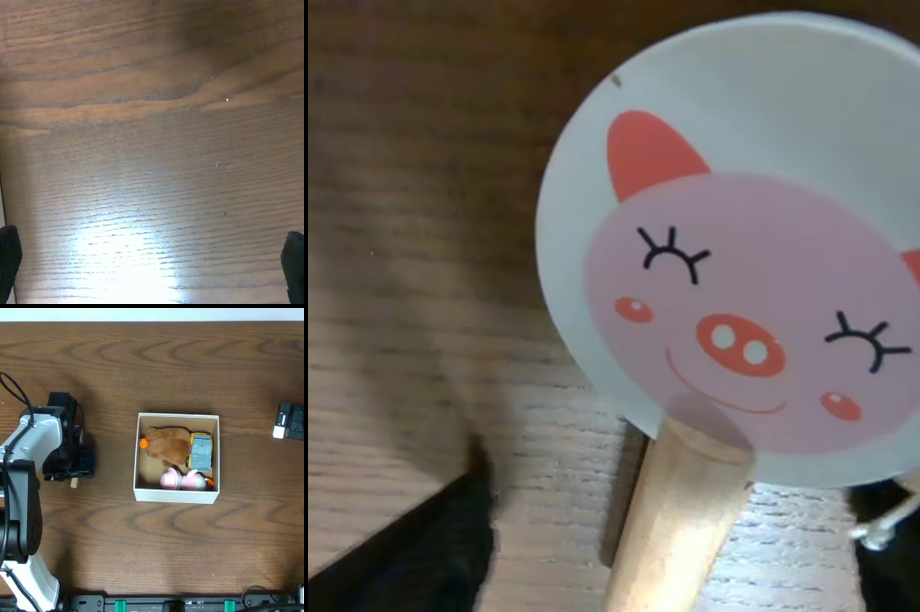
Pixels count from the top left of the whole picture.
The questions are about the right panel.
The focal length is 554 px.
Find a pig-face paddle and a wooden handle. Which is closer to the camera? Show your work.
Pig-face paddle: at (798, 255), depth ≈ 5.0 cm
Wooden handle: at (670, 527), depth ≈ 7.1 cm
Depths: 5.0 < 7.1
Closer: pig-face paddle
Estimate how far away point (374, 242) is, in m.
0.070
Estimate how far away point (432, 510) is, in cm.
7.7
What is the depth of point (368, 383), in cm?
8.3
